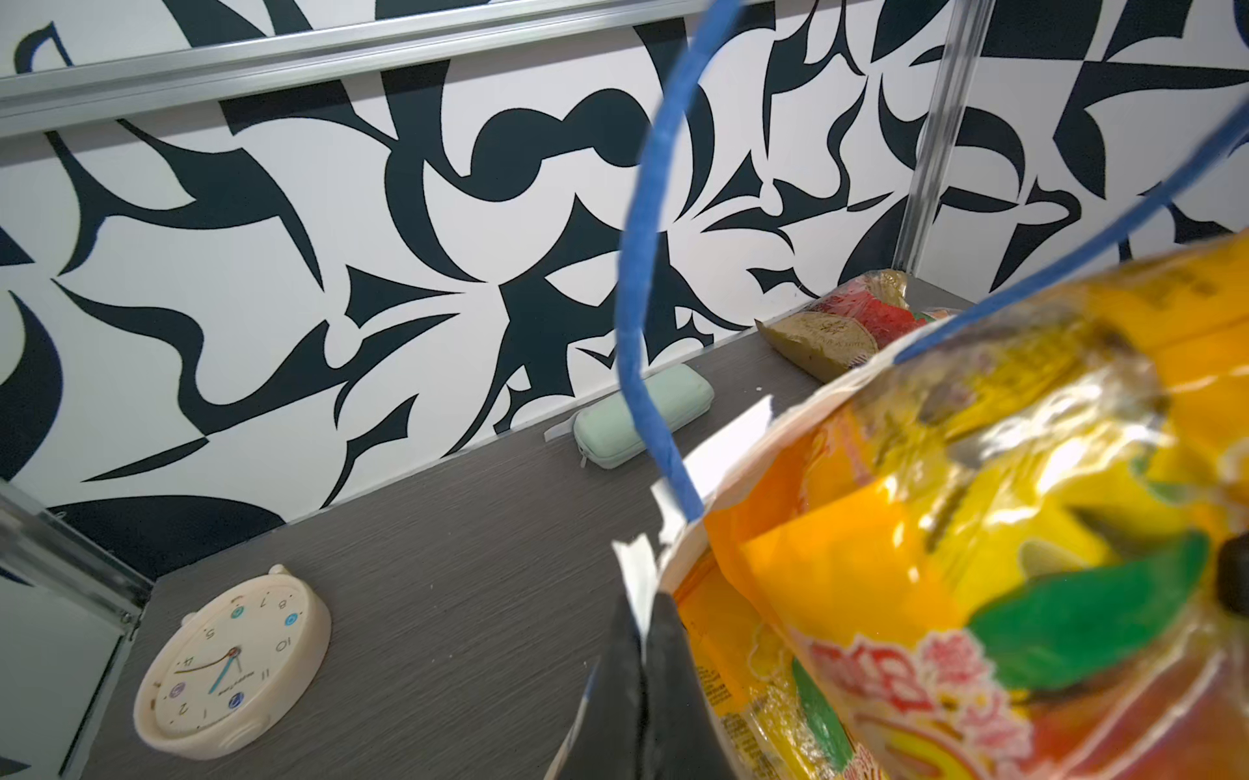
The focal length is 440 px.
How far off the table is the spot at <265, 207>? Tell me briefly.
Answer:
It's 30.1cm up.
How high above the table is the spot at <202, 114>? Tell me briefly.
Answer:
It's 37.1cm up.
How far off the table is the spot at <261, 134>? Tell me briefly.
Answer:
Its height is 35.2cm.
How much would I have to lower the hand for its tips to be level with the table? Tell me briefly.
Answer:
I'd estimate 30.0cm.
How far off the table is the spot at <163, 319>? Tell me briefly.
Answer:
It's 23.5cm up.
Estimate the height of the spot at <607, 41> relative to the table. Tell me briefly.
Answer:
Its height is 37.3cm.
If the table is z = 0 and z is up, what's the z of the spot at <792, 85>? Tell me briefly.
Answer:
It's 29.8cm up.
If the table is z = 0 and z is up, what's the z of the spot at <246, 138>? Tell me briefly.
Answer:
Its height is 35.1cm.
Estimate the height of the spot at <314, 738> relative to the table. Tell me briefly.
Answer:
It's 0.0cm up.
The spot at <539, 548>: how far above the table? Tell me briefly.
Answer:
Its height is 0.0cm.
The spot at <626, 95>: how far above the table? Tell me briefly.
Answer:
Its height is 32.5cm.
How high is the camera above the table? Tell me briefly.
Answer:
It's 39.8cm up.
